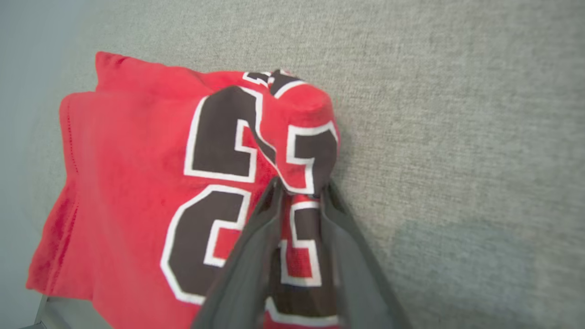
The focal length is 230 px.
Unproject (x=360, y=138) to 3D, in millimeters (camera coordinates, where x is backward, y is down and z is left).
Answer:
(-96, -11, -29)

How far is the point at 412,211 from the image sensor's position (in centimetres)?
8.3

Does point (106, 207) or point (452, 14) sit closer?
point (452, 14)

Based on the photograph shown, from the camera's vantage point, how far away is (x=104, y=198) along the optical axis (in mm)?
118

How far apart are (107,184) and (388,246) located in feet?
0.46

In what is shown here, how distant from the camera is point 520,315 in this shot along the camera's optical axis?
6.4 centimetres

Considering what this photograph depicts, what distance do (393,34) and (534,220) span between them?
0.288ft

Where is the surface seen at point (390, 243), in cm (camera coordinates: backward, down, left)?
(-8.4, 3.0, -3.7)

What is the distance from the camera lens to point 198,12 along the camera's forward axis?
0.540 ft

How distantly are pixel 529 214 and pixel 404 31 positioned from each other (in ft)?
0.28

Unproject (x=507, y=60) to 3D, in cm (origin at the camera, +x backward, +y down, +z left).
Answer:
(-7.5, -3.7, -7.6)

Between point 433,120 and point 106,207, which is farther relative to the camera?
point 106,207

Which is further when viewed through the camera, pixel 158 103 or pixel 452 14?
pixel 158 103

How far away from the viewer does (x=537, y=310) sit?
0.204 feet

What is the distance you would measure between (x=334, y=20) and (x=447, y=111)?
0.237ft

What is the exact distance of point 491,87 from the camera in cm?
7.6

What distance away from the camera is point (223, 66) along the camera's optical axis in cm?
14.4

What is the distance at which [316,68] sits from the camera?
114mm

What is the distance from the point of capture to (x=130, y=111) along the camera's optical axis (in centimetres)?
11.9

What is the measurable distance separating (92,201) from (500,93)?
0.20 m
